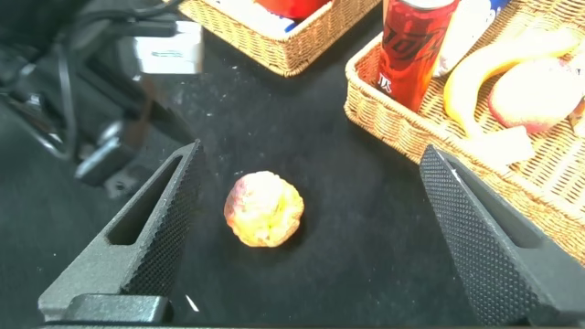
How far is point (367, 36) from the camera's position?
0.434 meters

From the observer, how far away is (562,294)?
66 millimetres

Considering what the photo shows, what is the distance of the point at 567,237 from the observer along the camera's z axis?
24.7 cm

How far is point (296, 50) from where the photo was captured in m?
0.390

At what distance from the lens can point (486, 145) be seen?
29.2 centimetres

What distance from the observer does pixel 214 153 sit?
1.232 ft

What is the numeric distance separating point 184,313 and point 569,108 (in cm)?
42.5

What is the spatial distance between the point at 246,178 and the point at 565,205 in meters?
0.269

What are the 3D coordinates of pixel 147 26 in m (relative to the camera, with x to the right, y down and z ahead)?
(-0.094, -0.093, 0.194)

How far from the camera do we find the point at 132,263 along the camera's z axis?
0.241 ft

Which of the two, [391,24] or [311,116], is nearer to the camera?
[391,24]

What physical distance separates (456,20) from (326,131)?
20.9 cm

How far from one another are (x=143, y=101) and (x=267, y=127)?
0.569ft

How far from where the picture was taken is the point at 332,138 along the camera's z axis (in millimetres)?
363

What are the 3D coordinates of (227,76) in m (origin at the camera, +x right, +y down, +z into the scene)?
(-0.093, -0.135, 0.439)

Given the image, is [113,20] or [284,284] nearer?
[113,20]

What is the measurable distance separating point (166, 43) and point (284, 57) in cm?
21.2

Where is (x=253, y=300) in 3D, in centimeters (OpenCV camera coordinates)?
(-3.6, 12.9, 28.7)

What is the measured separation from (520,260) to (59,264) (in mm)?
420

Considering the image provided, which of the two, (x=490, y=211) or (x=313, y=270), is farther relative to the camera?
(x=313, y=270)

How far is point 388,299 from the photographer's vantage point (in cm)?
27.2

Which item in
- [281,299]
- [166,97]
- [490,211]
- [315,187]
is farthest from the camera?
[166,97]

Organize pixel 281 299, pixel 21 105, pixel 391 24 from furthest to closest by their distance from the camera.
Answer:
pixel 281 299 → pixel 391 24 → pixel 21 105
